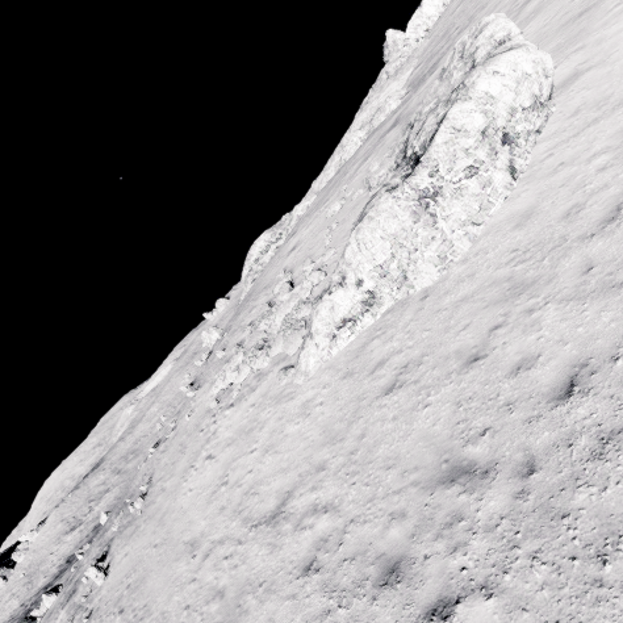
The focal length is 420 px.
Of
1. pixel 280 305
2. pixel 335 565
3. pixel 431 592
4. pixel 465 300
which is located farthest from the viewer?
pixel 280 305

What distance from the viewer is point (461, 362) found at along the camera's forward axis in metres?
8.64

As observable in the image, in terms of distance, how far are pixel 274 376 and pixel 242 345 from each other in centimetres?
427

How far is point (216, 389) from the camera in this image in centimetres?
1884

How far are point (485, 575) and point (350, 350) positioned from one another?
24.7 ft

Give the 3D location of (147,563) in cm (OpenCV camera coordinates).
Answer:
(-537, 834, 1416)

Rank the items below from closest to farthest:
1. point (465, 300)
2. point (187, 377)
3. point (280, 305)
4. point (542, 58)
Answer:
point (465, 300)
point (542, 58)
point (280, 305)
point (187, 377)

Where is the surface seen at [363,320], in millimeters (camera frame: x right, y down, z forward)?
(1602, 259, 12641)

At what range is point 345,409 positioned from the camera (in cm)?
1089

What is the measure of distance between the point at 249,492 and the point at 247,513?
28.3 inches

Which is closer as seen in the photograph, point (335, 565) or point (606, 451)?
point (606, 451)

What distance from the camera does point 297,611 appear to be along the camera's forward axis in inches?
303

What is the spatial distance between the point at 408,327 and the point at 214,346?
17.3 metres

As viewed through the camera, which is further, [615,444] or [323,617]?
[323,617]

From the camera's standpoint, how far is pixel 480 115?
10851 millimetres

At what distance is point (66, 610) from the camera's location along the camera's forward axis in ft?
60.9

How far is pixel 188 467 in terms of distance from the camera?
16.7m

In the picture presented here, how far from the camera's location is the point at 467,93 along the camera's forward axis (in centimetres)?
1131

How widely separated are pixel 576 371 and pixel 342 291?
24.4 ft

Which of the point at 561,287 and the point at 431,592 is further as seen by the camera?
the point at 561,287

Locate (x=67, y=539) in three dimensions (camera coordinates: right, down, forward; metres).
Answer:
(-38.56, 36.32, 68.90)

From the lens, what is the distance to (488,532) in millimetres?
5847

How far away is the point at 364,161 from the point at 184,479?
16.9 meters
